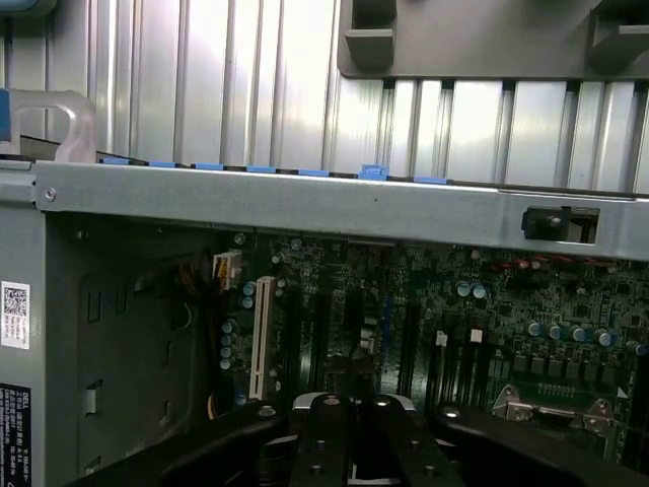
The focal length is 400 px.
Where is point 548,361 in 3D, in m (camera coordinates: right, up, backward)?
(0.146, -0.074, -0.257)

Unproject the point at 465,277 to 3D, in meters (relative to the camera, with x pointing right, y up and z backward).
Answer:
(0.095, -0.019, -0.264)

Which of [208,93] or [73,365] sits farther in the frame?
[208,93]

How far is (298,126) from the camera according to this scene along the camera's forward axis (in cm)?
29.5

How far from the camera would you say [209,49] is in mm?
301

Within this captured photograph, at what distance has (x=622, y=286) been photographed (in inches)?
9.72

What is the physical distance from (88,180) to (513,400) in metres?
0.273

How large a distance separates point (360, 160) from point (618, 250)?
7.77 inches

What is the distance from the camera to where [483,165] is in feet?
0.901

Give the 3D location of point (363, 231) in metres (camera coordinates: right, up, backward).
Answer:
(0.012, 0.005, -0.123)

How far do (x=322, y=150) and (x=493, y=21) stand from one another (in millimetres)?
142

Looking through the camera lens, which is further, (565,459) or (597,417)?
(597,417)

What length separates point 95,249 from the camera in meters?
0.175

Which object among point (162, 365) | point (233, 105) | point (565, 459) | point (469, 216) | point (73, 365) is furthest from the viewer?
point (233, 105)

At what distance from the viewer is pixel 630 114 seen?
10.14 inches

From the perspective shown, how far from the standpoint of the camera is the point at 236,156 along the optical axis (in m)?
0.304

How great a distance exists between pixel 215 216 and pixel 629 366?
271mm

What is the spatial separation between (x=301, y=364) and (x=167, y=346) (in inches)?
3.73

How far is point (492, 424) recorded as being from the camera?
0.310 ft

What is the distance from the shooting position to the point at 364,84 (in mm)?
285

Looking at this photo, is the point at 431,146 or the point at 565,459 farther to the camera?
the point at 431,146

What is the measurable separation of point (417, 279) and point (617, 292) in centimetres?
12.3

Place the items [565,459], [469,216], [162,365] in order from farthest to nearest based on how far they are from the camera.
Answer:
1. [162,365]
2. [469,216]
3. [565,459]
